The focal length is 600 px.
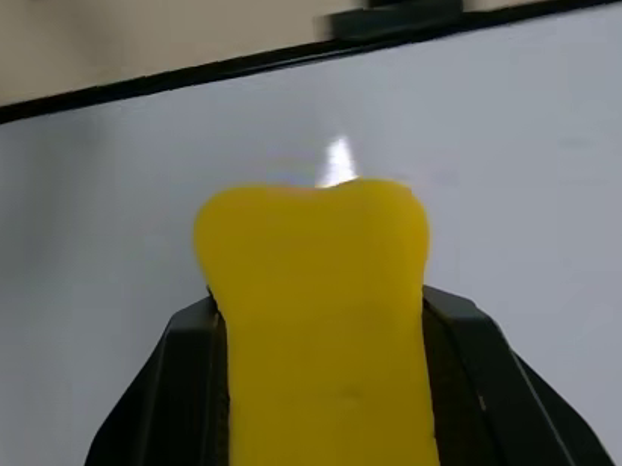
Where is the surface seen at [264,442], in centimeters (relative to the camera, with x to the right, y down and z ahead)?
(-0.6, 2.7, 7.5)

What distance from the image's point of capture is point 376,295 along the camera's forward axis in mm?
87

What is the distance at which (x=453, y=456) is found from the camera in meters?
0.072

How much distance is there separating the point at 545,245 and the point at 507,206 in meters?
0.010

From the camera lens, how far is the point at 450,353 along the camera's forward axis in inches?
3.08

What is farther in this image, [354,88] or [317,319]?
[354,88]

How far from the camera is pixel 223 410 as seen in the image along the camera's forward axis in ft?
0.233

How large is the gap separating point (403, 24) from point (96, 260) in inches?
3.35

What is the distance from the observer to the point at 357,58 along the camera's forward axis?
0.440 ft

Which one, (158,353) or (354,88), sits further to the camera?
(354,88)

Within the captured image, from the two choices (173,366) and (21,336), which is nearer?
(173,366)

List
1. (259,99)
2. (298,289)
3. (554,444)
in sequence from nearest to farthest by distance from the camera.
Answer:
(554,444) → (298,289) → (259,99)

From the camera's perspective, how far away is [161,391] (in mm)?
69

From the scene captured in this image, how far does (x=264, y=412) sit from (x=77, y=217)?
0.065 m

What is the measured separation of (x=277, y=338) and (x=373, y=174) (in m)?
0.050

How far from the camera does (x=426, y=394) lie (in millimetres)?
81

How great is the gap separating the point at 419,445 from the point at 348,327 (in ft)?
0.060

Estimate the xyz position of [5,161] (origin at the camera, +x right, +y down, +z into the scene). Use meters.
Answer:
(-0.066, -0.016, 0.125)

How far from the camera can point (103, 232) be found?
0.118 meters

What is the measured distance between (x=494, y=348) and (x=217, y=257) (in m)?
0.040

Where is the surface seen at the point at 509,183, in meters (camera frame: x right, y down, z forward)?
(0.039, -0.010, 0.122)

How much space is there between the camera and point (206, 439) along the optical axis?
0.063 m

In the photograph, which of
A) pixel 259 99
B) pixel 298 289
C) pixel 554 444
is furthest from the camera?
pixel 259 99
